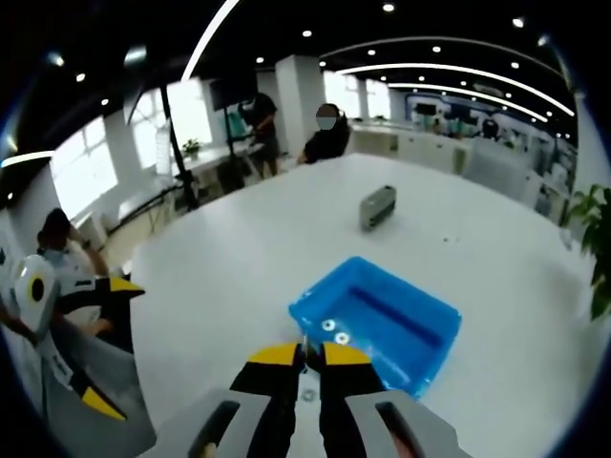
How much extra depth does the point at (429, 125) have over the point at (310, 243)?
3.22 m.

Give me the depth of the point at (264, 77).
3.24 m.

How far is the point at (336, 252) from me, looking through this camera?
0.37 m.

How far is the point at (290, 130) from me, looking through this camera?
3.61 m.

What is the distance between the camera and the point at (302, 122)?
3.33 m.

